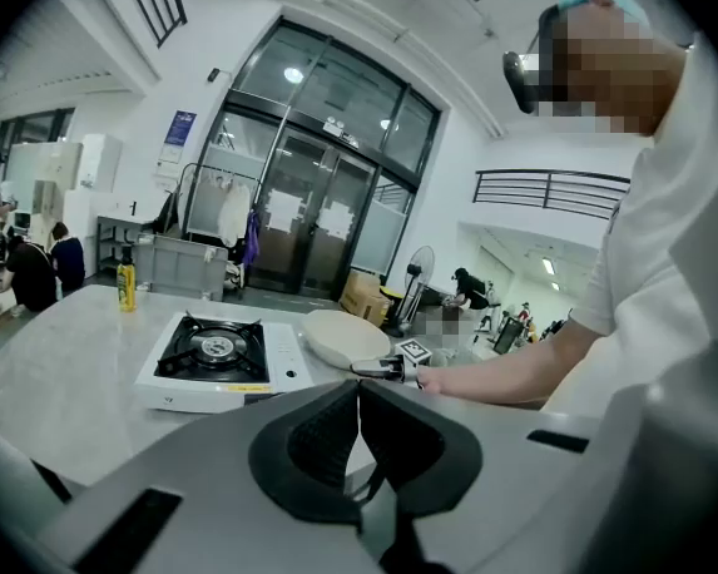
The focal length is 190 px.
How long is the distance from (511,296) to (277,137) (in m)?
7.182

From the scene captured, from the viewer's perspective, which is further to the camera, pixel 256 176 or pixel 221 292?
pixel 256 176

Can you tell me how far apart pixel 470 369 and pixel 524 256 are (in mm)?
5395

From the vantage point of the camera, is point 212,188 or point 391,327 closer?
point 212,188

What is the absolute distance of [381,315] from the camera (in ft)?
9.330

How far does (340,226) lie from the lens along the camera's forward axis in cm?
298.5

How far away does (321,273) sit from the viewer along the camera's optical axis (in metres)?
3.111

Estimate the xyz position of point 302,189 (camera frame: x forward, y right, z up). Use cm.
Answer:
(255.7, -82.5, 143.4)

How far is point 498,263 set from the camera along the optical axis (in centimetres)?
487.2

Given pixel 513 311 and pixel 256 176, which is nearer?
pixel 256 176

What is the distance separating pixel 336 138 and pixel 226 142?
1581 mm

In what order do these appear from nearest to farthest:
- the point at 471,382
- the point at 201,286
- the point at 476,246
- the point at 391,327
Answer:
the point at 471,382, the point at 201,286, the point at 391,327, the point at 476,246

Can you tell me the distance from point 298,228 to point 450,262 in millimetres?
3145

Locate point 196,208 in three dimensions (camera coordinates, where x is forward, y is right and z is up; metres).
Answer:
(2.002, -2.214, 1.081)

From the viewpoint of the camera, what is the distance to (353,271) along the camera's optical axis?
3.030 m

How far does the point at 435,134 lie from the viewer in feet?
10.002

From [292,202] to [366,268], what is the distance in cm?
172.8

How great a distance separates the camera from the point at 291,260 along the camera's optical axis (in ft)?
9.272

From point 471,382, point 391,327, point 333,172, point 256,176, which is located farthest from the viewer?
point 391,327

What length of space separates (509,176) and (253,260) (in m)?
4.769

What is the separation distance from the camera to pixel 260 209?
94.10 inches

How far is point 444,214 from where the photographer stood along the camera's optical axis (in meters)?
3.435

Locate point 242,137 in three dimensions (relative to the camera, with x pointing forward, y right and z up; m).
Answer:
(1.977, -1.605, 2.091)
